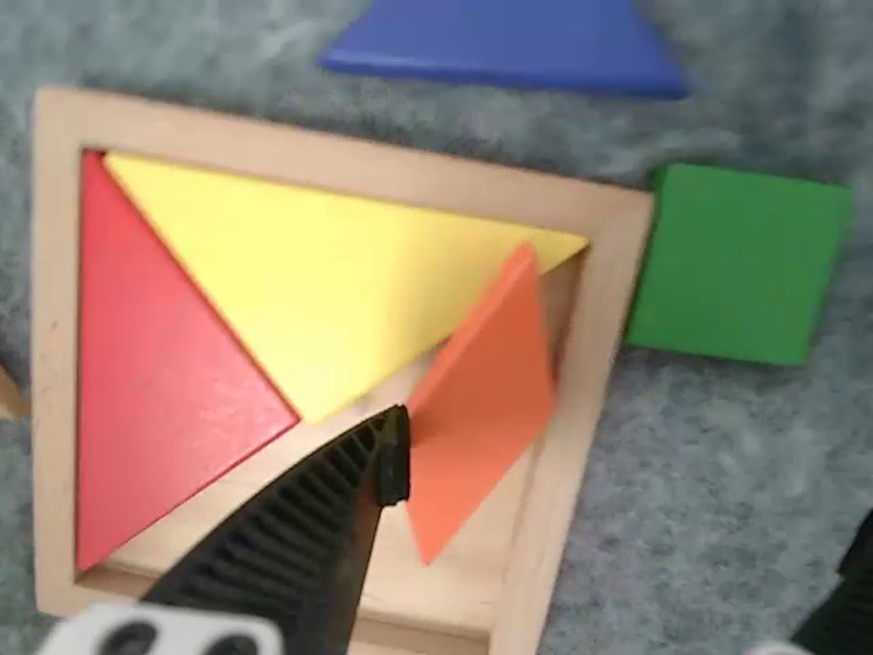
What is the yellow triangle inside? A wooden puzzle tray
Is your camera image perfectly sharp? No, the image looks somewhat soft and blurry.
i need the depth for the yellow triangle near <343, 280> 13.7 cm.
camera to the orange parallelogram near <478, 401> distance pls 13.4 cm.
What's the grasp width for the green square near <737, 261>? 3.6 cm.
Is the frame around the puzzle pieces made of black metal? No, the frame is light-coloured wood.
